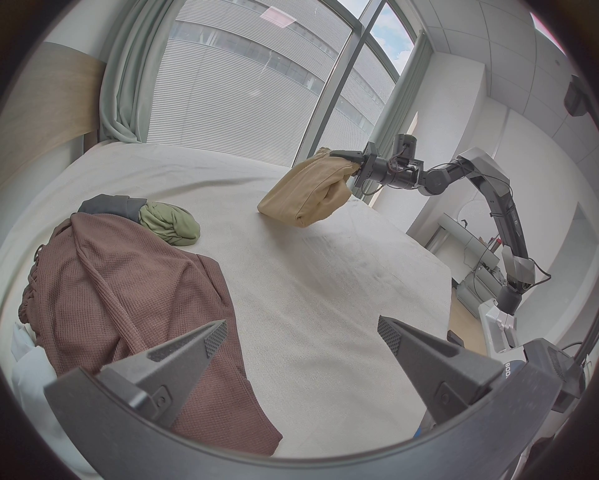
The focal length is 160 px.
Let me know the depth of the surface at <237, 125>. [millimetres]
1018
i need the depth for the surface at <184, 233>
[millimetres]
258
Camera-to-surface at <234, 139> range, in millimetres?
1075
Is the camera closer to the surface at <218, 107> than to the surface at <255, 206>?
No
